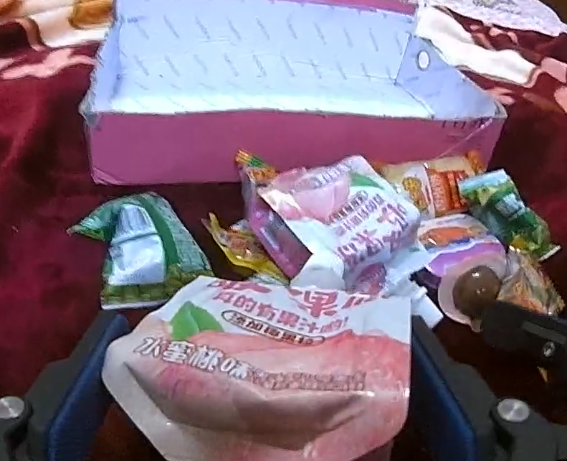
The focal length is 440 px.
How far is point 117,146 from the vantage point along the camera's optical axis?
0.728ft

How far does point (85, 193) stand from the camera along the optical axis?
0.762 ft

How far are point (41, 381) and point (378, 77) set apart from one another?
40.5 cm

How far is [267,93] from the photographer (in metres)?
0.354

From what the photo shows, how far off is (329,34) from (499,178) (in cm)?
20.4

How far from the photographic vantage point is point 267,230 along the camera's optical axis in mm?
203

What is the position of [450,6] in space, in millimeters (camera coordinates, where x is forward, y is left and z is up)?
(1069, -487, 624)

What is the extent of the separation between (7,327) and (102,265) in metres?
0.057

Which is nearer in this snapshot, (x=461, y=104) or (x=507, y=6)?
(x=461, y=104)

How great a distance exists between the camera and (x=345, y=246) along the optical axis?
18.8 centimetres

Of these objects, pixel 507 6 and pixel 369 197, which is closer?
pixel 369 197

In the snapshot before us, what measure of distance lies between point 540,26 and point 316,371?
1.370 m

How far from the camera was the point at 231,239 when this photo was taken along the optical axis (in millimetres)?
220

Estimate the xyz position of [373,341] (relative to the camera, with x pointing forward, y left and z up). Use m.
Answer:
(0.096, -0.021, -0.025)

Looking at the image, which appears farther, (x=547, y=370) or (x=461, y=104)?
(x=461, y=104)

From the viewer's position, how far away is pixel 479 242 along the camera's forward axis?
0.238 metres

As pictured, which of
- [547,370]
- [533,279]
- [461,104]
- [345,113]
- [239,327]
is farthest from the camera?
[461,104]

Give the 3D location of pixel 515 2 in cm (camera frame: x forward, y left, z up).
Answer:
(136.8, -92.4, 86.3)

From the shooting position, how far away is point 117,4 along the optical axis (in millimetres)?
303

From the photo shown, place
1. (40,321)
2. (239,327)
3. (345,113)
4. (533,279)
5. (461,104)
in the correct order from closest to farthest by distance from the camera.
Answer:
(239,327) → (40,321) → (533,279) → (345,113) → (461,104)

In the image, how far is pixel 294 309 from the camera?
0.355 feet

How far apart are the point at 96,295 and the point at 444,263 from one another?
0.175m

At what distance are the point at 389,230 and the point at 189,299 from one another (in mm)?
119
